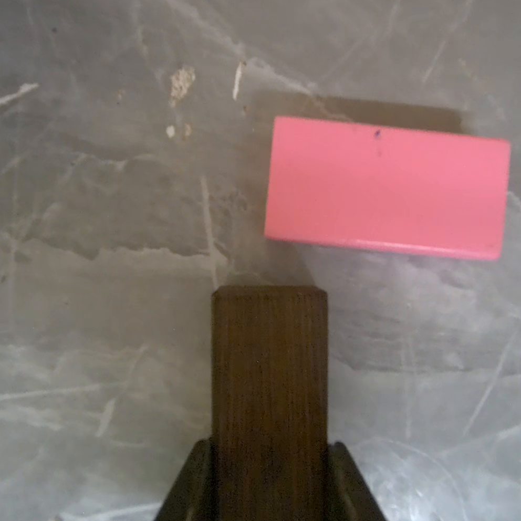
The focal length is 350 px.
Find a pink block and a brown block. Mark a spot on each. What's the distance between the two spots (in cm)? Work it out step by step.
Pink block: pixel (371, 187), depth ≈ 8.7 cm
Brown block: pixel (269, 323), depth ≈ 8.8 cm
Difference across the image ≈ 4.0 cm
Depth difference = 8.8 - 8.7 = 0.1 cm
Total distance = √(difference across the image² + depth difference²) = √(4.0² + 0.1²) = 4.0 cm
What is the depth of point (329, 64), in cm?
10.0
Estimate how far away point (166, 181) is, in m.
0.100
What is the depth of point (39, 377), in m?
0.101
